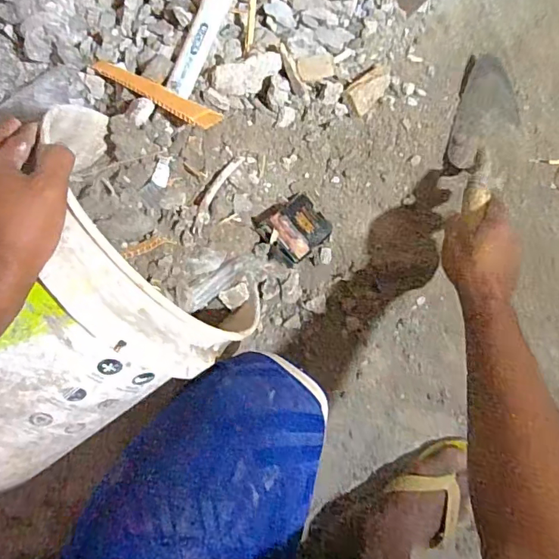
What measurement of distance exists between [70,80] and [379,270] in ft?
1.627

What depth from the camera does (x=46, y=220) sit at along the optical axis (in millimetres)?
330

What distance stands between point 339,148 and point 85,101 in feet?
1.161

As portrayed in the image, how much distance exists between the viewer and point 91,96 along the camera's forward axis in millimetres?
595

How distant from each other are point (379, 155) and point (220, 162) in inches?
8.78

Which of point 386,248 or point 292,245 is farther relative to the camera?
point 386,248

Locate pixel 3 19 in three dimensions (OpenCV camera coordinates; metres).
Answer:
(-0.390, -0.366, 0.585)

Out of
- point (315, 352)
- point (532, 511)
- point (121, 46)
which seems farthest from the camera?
point (315, 352)

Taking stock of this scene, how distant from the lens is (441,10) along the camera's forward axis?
626 millimetres

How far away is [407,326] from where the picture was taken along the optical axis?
2.256 feet

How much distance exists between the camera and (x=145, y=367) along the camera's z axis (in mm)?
429

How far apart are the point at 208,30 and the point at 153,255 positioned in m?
0.287

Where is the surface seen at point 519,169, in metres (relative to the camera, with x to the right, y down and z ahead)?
(0.324, -0.155, 0.658)

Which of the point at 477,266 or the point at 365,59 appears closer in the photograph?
the point at 477,266

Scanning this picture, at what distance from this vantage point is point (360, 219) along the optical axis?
65.4 centimetres

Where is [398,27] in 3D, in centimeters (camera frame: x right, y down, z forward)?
(16.4, -34.9, 61.9)

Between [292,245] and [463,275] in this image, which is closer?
[463,275]

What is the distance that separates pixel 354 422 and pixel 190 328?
0.378m

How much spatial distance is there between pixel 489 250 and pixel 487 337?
101 mm

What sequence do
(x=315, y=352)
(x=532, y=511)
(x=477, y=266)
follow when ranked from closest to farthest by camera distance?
(x=532, y=511) < (x=477, y=266) < (x=315, y=352)

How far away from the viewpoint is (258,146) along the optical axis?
23.32 inches

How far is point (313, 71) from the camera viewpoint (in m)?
0.581

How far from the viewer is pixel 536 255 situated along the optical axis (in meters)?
0.678
